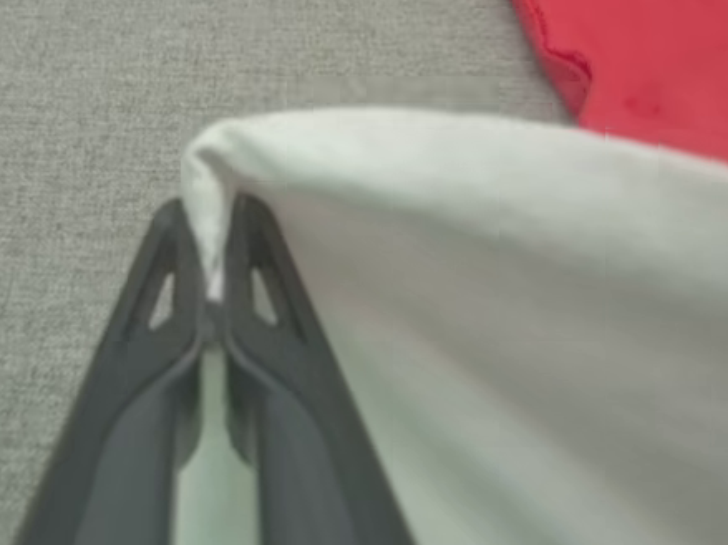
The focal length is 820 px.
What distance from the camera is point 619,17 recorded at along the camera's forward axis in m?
0.216

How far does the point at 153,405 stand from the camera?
0.072m

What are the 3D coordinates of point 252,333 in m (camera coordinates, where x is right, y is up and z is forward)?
(-0.011, -0.006, 0.079)

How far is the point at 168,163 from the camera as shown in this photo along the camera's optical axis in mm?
173

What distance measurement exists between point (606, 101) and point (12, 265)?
0.134m

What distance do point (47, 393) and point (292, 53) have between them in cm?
10.6

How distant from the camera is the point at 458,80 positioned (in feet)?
0.660

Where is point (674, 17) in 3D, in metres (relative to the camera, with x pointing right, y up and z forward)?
(0.078, 0.066, 0.221)

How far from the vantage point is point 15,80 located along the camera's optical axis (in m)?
0.183

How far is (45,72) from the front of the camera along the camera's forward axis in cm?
18.6

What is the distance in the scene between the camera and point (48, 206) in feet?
0.531

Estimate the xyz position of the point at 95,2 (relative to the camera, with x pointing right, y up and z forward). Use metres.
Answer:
(-0.071, 0.073, 0.205)

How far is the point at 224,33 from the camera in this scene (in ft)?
0.662

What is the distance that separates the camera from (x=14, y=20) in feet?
0.645
